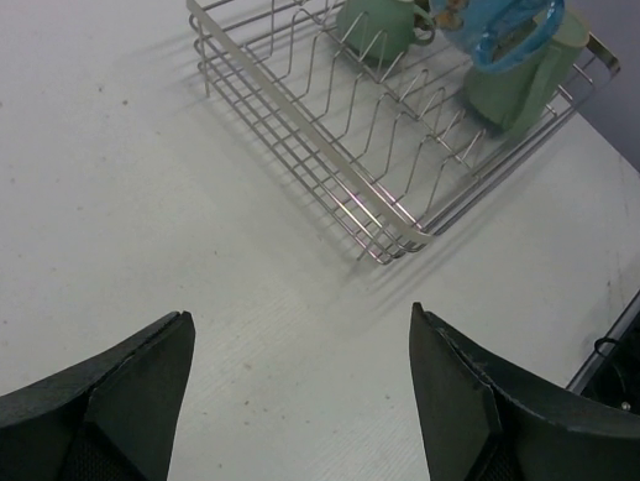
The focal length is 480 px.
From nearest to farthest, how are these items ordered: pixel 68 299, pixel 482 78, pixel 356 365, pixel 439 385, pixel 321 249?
pixel 439 385 < pixel 68 299 < pixel 356 365 < pixel 321 249 < pixel 482 78

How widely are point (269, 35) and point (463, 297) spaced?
37.1 centimetres

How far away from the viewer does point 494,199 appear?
22.14 inches

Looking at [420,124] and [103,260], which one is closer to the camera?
[103,260]

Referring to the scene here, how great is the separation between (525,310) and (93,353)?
16.28 inches

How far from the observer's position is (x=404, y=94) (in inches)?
23.32

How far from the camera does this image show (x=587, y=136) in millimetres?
671

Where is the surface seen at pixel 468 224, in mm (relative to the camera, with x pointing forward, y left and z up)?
(533, -165, 17)

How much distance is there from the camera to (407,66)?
621 mm

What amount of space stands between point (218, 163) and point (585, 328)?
1.392 ft

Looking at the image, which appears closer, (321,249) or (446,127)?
(321,249)

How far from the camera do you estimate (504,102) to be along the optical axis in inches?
21.91

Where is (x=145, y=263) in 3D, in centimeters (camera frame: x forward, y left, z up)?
(40.8, 14.8, -2.0)

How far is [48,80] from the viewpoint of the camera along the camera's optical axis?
0.466m

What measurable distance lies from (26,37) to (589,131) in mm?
698

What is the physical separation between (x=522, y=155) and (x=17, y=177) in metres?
0.550

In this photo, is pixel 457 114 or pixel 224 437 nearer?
pixel 224 437

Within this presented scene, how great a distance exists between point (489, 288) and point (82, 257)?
1.280 feet

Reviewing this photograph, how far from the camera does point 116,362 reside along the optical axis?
0.105m

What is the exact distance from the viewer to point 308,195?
1.604 ft

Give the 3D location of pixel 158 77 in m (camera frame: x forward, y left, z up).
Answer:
(0.505, 0.167, 0.168)

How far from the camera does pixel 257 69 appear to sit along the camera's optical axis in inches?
15.83

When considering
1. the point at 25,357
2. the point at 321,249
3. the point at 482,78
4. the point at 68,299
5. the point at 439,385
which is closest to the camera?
the point at 439,385
